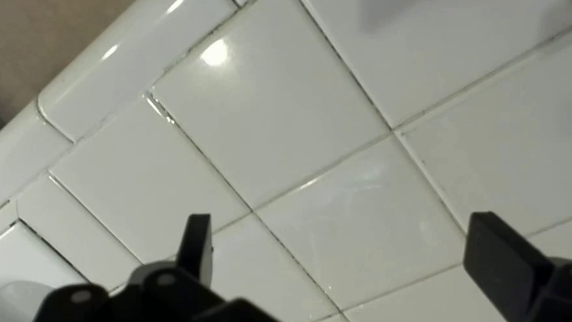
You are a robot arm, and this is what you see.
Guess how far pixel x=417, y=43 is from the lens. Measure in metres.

Around 0.265 m.

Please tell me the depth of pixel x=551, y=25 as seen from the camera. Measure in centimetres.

Around 25.3 cm.

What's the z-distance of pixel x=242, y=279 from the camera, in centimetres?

Around 37.0 cm.

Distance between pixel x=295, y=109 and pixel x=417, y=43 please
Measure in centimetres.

Around 7.7 cm.

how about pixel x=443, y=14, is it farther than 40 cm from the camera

No.

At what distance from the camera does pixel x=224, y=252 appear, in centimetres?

Around 35.8 cm.

